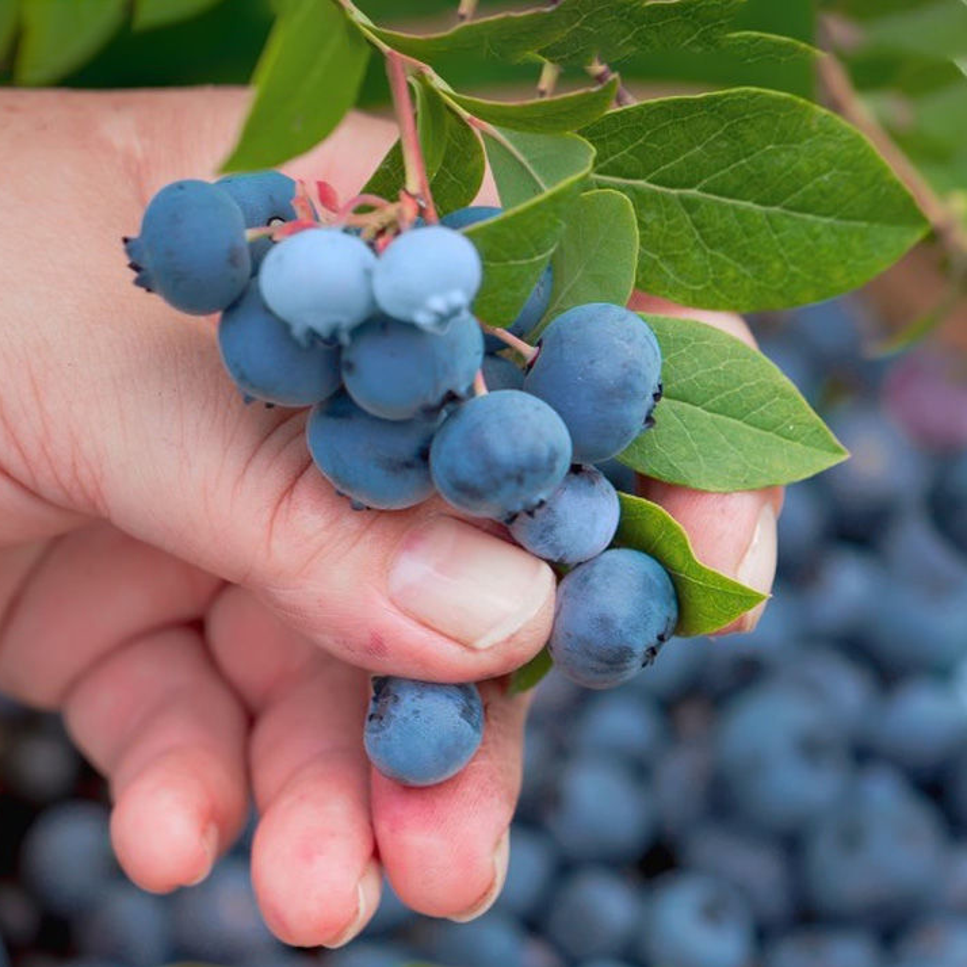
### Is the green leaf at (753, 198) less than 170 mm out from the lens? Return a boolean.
False

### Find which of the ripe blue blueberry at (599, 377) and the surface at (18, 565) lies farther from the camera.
surface at (18, 565)

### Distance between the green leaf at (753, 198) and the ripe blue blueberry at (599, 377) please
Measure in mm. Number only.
34

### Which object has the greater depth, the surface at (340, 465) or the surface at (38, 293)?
surface at (38, 293)

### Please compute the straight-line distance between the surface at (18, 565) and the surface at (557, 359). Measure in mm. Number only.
172

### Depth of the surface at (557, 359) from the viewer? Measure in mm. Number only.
264

